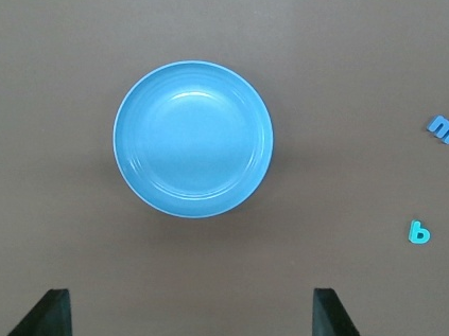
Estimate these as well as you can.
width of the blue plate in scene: 20 cm
